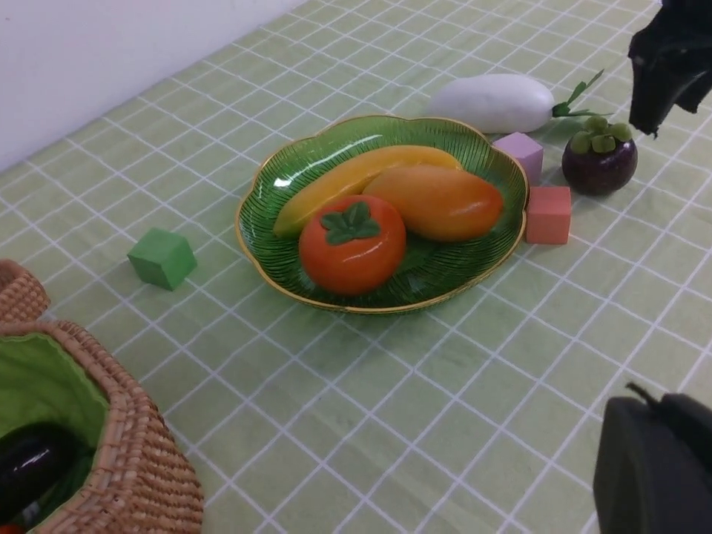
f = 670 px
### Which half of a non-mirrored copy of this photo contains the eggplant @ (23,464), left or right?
left

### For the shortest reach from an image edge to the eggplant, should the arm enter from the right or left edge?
left

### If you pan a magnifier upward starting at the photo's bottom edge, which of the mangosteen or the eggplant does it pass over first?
the eggplant

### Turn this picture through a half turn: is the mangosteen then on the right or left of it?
left

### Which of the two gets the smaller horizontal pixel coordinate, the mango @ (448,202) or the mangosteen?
the mango

